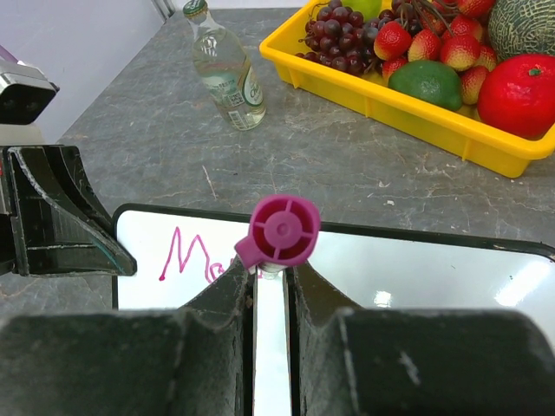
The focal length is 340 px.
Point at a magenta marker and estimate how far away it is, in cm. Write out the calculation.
Pixel: (280, 242)
Edge pixels: (250, 221), (311, 253)
Size in pixels = √((311 - 250)² + (253 - 221)²) = 69 px
Physical size ≈ 1.7 cm
Depth = focal length × physical size / size in pixels = 340 × 1.7 / 69 = 8.4 cm
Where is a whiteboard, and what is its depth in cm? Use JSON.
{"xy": [394, 270], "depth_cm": 18.6}
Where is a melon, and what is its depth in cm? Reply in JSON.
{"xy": [521, 28], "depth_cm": 32.6}
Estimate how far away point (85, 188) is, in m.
0.278
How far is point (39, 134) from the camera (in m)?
0.268
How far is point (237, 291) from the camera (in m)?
0.094
